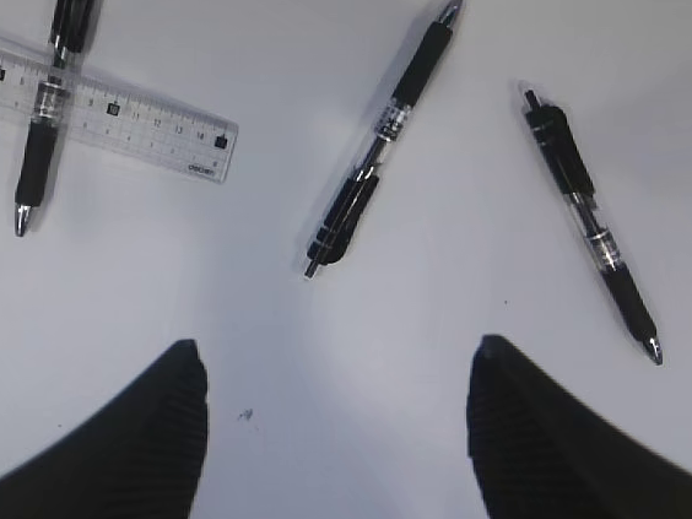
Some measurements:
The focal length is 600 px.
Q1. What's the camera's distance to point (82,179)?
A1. That's 28.6 centimetres.

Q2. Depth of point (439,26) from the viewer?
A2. That's 26.7 centimetres.

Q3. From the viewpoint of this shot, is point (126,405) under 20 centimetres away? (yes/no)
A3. Yes.

